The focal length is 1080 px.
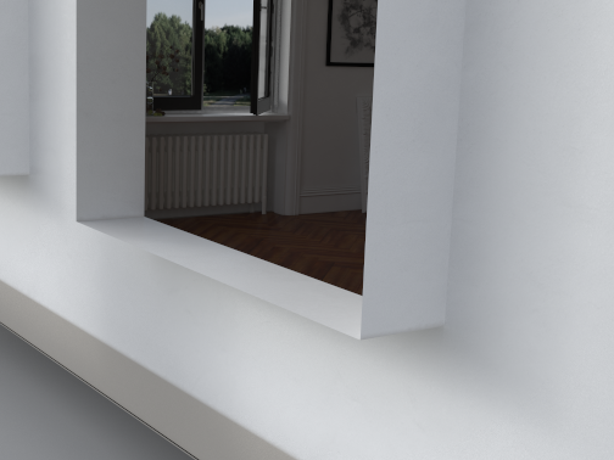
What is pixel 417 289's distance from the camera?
115 inches

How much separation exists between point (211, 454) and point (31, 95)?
2220mm

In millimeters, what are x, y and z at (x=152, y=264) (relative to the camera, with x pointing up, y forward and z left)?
(-143, 4457, 633)

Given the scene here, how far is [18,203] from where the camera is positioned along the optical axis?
567cm

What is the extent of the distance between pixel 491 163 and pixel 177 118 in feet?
20.7

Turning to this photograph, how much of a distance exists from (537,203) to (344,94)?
7269mm

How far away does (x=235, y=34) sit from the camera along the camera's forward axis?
12.9m

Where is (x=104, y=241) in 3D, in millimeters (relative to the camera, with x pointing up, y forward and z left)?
(-52, 4834, 903)

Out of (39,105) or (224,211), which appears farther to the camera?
(224,211)

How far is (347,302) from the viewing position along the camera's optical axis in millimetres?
3228

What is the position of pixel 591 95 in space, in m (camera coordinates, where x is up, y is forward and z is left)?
(0.32, 2.53, -0.67)

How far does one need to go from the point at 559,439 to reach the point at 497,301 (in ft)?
1.28

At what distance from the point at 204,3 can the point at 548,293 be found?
6.98 meters

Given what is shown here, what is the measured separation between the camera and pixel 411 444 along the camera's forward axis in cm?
317

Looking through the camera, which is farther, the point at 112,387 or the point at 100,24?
the point at 112,387

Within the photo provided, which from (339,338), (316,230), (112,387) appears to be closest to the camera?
(339,338)

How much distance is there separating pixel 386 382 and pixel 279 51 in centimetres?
670

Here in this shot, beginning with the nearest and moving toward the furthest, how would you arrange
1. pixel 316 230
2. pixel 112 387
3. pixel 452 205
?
pixel 452 205 < pixel 112 387 < pixel 316 230

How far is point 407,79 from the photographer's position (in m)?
2.78

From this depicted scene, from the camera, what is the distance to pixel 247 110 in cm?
961

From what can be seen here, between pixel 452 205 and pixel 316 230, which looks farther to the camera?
pixel 316 230

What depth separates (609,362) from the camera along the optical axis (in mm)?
2540

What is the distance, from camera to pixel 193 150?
920 centimetres
